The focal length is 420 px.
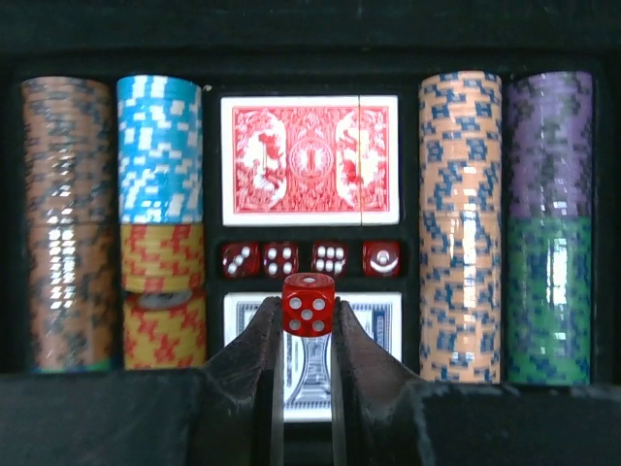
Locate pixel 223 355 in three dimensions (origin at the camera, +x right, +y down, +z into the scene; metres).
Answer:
(-0.019, 0.027, 0.091)

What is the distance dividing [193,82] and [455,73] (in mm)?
125

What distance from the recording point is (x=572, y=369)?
197mm

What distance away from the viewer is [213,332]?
0.216m

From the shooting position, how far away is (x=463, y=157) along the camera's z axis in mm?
195

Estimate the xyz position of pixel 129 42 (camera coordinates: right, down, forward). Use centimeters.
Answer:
(-8.1, -8.5, 18.9)

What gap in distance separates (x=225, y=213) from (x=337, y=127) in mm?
71

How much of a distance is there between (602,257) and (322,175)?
0.477 ft

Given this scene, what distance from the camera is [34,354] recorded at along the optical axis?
7.88 inches

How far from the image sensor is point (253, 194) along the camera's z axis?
21.5 centimetres

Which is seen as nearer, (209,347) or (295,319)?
(295,319)

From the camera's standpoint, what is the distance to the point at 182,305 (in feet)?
0.664

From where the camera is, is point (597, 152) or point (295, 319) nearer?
point (295, 319)

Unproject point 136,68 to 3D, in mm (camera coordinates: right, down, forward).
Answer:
(-82, -77, 199)

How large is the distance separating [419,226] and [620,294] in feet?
0.337

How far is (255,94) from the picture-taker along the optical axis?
0.214 metres

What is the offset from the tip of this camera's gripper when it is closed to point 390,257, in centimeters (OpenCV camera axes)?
(4.1, -1.5, 6.9)

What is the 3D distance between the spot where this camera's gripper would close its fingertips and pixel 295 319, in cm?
1.2

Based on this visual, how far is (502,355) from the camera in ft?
0.679

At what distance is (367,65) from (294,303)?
0.409 ft

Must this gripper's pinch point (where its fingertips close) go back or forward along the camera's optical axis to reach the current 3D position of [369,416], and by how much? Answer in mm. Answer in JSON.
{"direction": "back", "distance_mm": 104}

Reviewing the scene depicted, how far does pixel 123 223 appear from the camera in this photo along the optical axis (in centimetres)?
20.0

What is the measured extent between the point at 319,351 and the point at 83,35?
185mm

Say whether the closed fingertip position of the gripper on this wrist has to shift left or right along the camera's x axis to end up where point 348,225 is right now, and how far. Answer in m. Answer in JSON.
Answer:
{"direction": "right", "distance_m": 0.020}

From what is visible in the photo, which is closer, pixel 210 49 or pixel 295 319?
pixel 295 319
